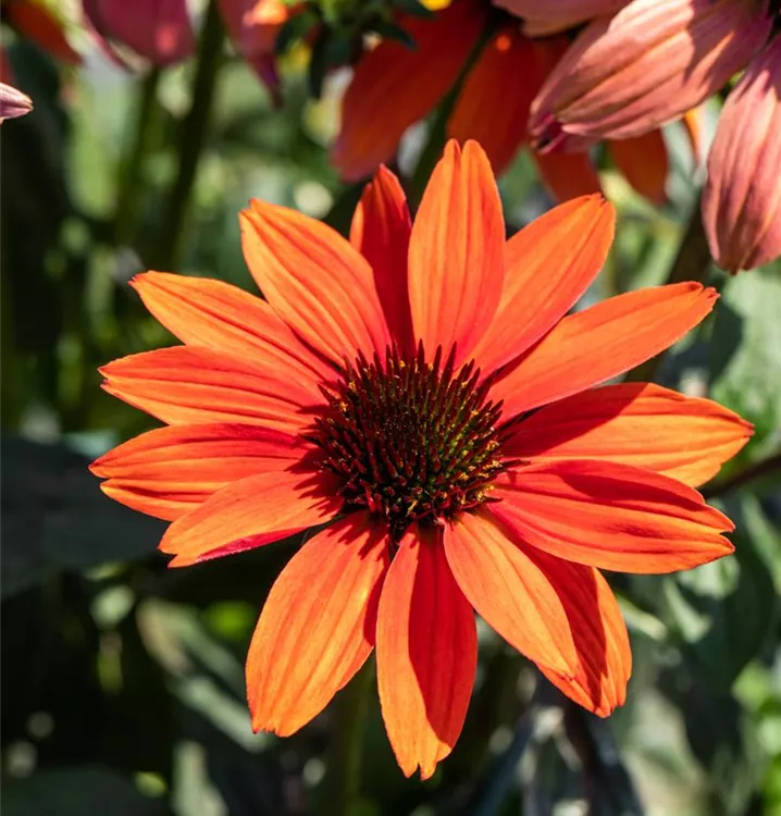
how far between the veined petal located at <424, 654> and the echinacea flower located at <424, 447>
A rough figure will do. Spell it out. Four centimetres.
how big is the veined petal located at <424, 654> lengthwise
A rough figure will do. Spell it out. Three centimetres.
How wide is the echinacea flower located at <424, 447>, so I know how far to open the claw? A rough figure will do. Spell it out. Nine centimetres.
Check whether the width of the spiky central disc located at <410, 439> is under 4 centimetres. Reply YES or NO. YES.
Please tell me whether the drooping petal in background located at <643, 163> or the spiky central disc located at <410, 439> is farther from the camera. The drooping petal in background.
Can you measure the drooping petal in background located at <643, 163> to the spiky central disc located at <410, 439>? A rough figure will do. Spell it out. Eight centimetres.
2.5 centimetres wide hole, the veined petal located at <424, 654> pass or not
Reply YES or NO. YES.
